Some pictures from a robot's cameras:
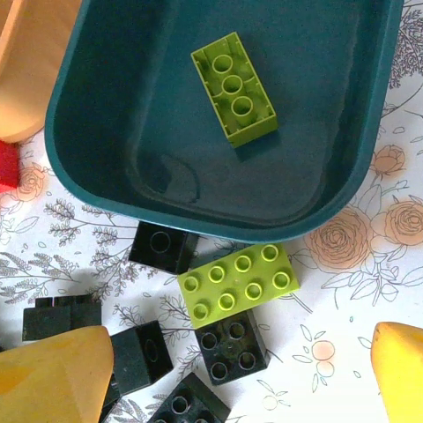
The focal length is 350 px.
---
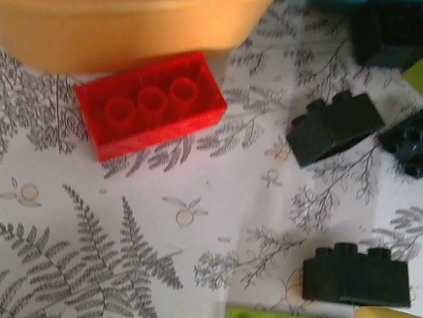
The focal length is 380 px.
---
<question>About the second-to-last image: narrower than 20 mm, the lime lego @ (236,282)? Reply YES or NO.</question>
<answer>NO</answer>
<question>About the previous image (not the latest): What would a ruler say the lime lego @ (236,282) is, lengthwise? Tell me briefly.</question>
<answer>About 63 mm.</answer>
